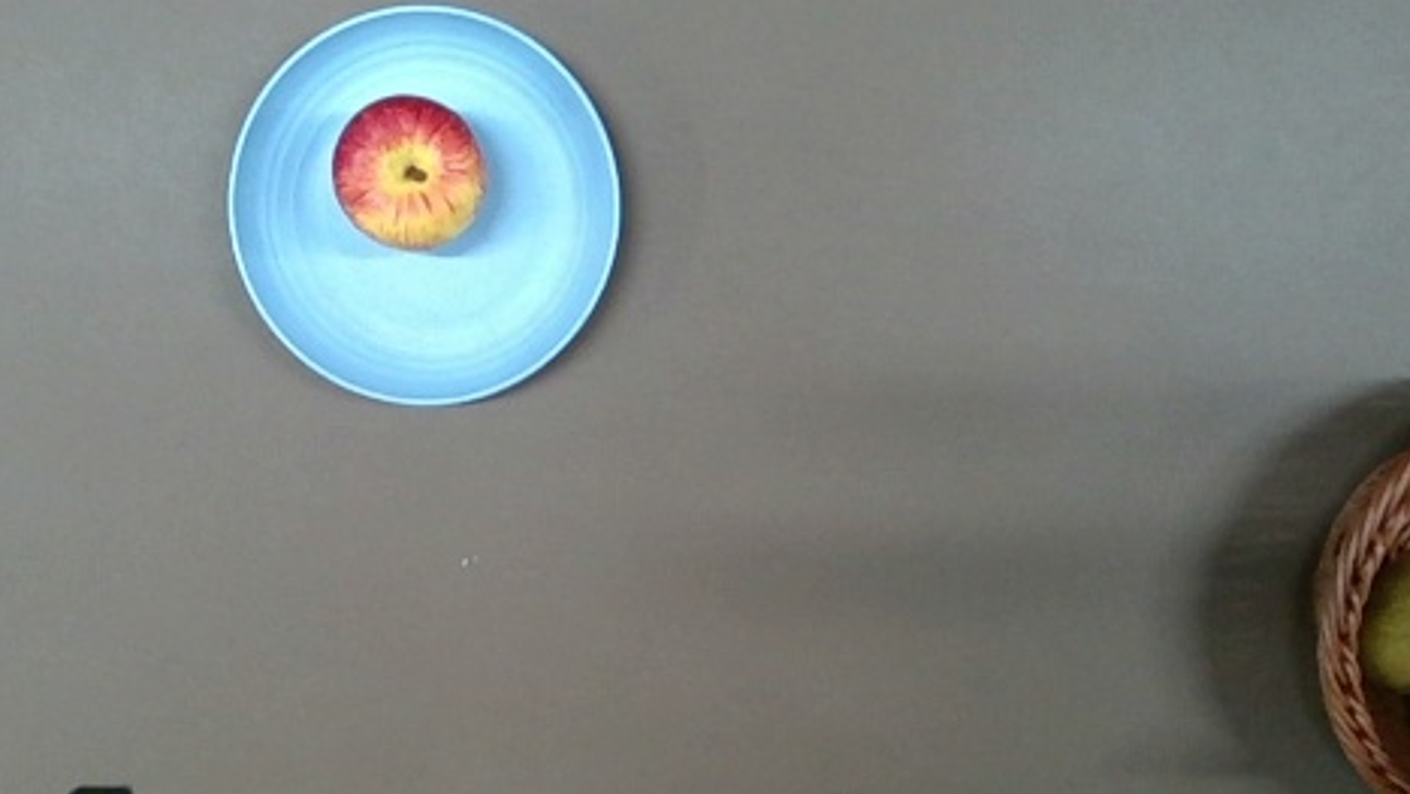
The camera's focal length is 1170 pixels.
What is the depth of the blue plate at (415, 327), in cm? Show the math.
Physical size ~ 20.2 cm
Edges: (284, 65), (564, 345)
Size in the image = sqrt((564 - 284)**2 + (345 - 65)**2) = 396 px
Distance = focal length * physical size / size in the image = 1170 * 20.2 / 396 = 59.7 cm
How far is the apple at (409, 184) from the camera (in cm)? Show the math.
Physical size ~ 7.2 cm
Edges: (409, 95), (409, 249)
Size in the image = 249 - 95 = 154 px
Distance = focal length * physical size / size in the image = 1170 * 7.2 / 154 = 54.7 cm
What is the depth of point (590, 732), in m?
0.654
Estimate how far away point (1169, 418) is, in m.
0.614
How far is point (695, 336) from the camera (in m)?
0.620
